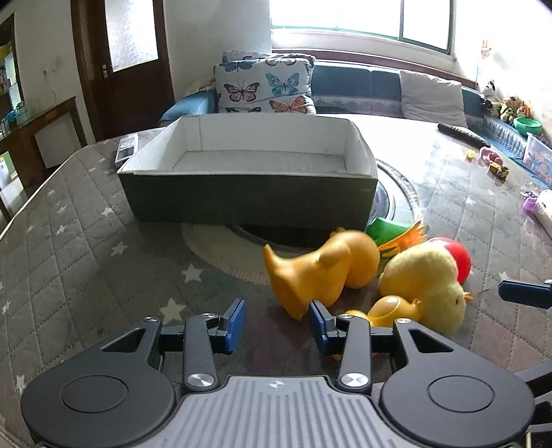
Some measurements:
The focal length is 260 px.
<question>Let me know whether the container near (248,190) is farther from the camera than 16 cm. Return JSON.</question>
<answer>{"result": true}</answer>
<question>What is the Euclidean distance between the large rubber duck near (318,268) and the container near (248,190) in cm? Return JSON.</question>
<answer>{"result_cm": 11.5}</answer>
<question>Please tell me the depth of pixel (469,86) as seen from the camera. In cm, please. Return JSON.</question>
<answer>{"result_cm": 185.3}</answer>
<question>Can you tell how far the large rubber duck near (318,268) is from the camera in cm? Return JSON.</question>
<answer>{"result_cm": 17.6}</answer>
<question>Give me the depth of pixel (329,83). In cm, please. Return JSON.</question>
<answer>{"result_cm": 171.2}</answer>
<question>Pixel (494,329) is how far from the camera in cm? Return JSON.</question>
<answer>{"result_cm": 16.7}</answer>
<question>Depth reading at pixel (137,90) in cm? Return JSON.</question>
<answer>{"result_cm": 188.9}</answer>
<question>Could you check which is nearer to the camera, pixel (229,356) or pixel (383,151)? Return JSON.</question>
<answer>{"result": "pixel (229,356)"}</answer>
